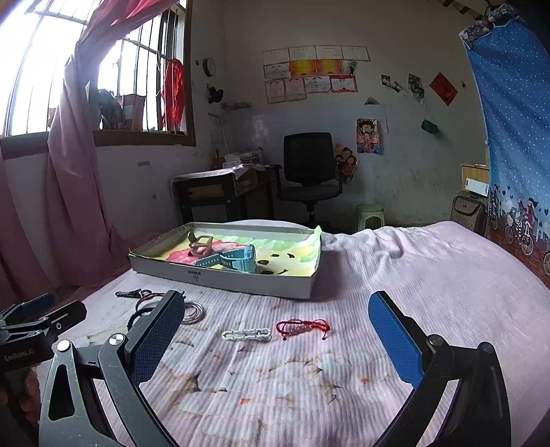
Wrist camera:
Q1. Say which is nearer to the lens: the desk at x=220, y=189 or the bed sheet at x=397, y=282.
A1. the bed sheet

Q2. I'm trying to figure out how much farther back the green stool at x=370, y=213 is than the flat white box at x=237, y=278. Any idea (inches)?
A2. 56.8 inches

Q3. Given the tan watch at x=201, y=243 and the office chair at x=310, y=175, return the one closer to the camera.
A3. the tan watch

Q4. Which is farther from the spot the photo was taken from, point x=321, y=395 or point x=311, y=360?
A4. point x=311, y=360

